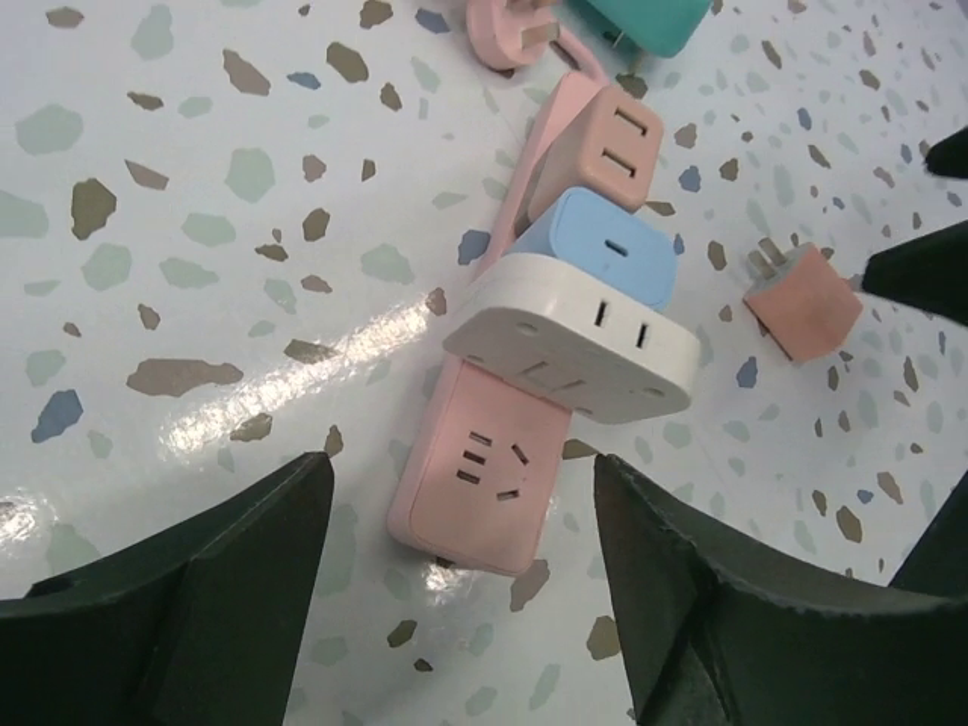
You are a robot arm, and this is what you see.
**I'm trying to figure out where the pink power strip is compared to the tips of the gripper fingers. Can you give me x, y, z in centimetres? The axes follow the camera: x right, y up, z backward.**
(0.2, -1.6, -3.1)

**Using camera axes x right, y up, z backward, what displacement in centimetres would take the gripper's fingertips to the plug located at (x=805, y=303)?**
(15.4, 5.5, -12.7)

